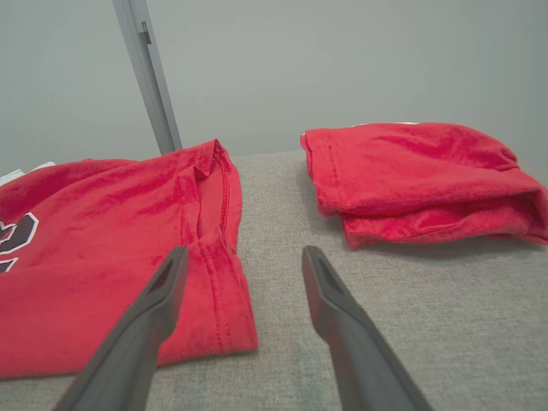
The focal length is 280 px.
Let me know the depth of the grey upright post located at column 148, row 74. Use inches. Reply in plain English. The camera is 21.7in from the grey upright post located at column 148, row 74.
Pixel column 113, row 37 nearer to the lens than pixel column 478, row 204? no
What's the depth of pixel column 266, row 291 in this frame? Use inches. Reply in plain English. I'd say 6.3in.
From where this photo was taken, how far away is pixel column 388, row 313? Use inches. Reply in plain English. About 6.0in from the camera.
